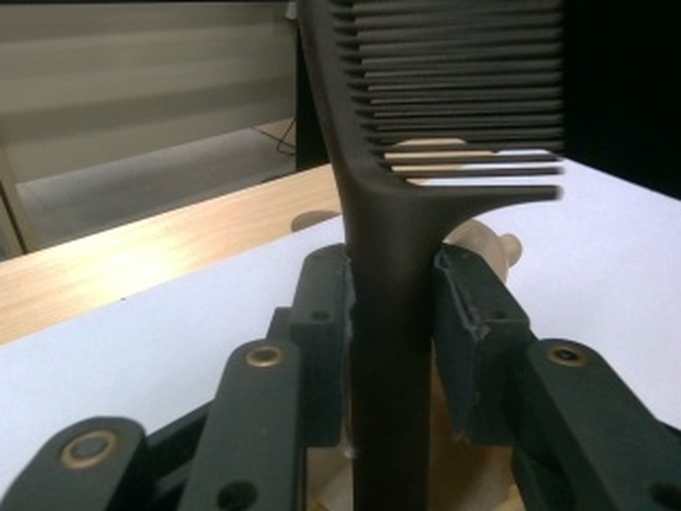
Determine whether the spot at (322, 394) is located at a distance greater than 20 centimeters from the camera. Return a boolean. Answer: false
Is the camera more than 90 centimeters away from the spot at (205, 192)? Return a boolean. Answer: true
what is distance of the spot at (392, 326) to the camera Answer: 9.2 centimeters, roughly.
